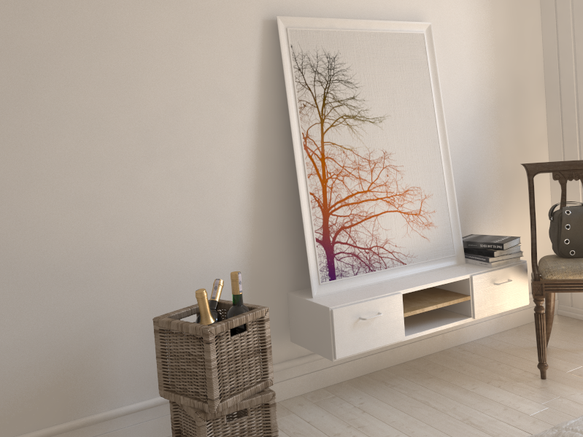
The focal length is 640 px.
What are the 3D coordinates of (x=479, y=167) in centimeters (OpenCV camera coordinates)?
(97, -26, 329)

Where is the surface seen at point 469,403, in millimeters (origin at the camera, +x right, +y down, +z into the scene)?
(708, 729, 2608)

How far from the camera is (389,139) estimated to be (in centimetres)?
288

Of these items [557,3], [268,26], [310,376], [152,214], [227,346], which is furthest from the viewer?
[557,3]

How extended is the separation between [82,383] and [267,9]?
1.61 meters

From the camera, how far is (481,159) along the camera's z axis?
3290mm

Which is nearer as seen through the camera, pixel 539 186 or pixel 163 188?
pixel 163 188

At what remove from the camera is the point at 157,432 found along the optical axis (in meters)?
2.52

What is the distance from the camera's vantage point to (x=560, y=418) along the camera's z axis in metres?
2.41

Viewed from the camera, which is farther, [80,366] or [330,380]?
[330,380]

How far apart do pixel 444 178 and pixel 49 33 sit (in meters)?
1.82

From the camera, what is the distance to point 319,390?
2.86 m

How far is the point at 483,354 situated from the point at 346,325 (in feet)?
3.12

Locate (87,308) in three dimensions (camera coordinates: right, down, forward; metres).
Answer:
(-0.73, 0.32, 2.36)

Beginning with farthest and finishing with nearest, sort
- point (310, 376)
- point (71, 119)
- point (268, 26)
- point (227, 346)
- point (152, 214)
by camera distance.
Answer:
point (310, 376) > point (268, 26) > point (152, 214) > point (71, 119) > point (227, 346)

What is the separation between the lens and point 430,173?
2.99 m

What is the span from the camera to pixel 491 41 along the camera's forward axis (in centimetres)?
328

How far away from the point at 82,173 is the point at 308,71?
1.01m

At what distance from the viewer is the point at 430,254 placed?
2965 millimetres

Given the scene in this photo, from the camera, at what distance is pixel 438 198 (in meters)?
3.00

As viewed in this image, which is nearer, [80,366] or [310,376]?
[80,366]

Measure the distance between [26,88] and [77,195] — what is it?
1.33 ft

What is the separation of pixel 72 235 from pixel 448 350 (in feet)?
6.18
